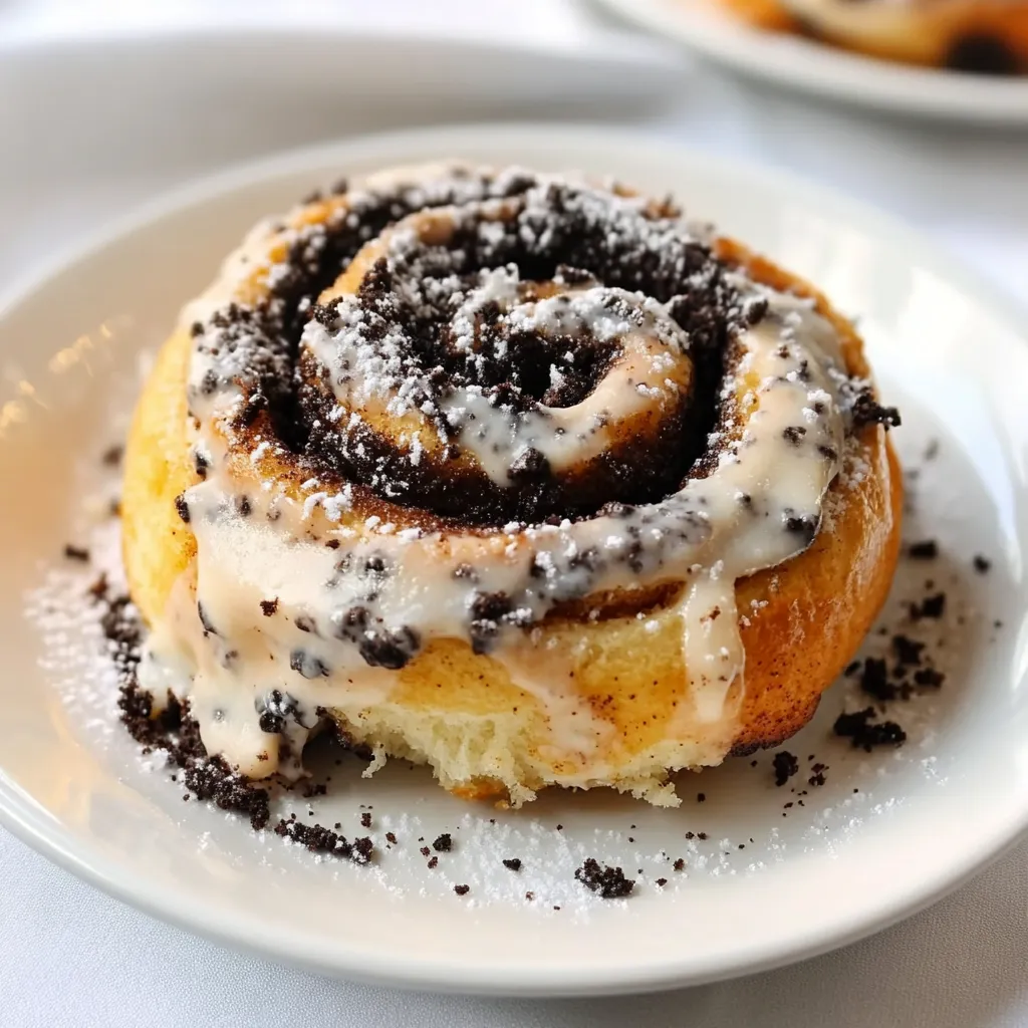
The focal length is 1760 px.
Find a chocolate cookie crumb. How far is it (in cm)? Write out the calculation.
Location: (326, 841)
Edges: (275, 825), (371, 854)
Size in the image = √((371 − 275)² + (854 − 825)²) = 100 px
True size ≈ 1.2 cm
Distance = focal length × true size / size in the image = 1760 × 1.2 / 100 = 21.1 cm
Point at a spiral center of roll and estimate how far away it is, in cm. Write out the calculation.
Location: (496, 372)
Edges: (310, 323), (684, 428)
Size in the image = √((684 − 310)² + (428 − 323)²) = 388 px
True size ≈ 5.1 cm
Distance = focal length × true size / size in the image = 1760 × 5.1 / 388 = 23.1 cm
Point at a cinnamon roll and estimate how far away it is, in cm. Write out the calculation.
Location: (505, 486)
Edges: (129, 480), (900, 499)
Size in the image = √((900 − 129)² + (499 − 480)²) = 771 px
True size ≈ 9.8 cm
Distance = focal length × true size / size in the image = 1760 × 9.8 / 771 = 22.4 cm
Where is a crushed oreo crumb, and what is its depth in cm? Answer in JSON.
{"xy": [867, 730], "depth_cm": 23.0}
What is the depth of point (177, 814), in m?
0.22
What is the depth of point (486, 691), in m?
0.21
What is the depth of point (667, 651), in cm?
21.3
